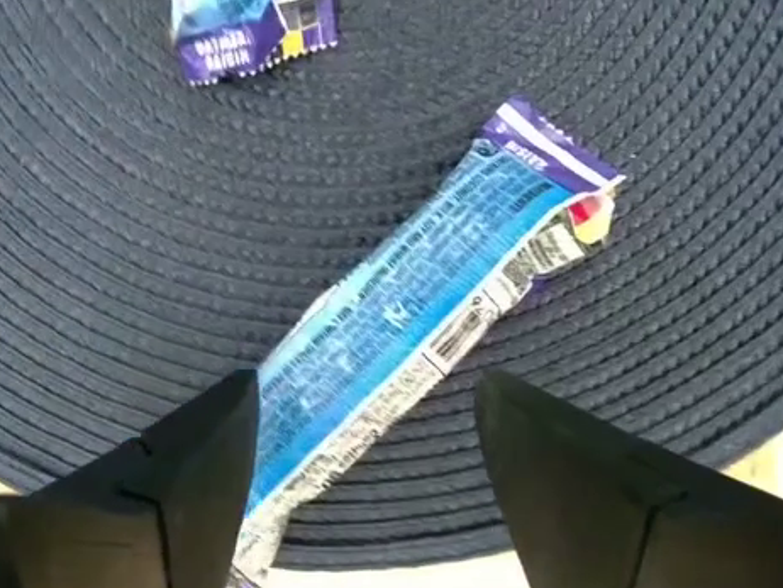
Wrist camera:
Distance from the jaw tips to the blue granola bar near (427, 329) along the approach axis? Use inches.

0.7

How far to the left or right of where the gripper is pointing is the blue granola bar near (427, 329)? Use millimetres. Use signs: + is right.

+14

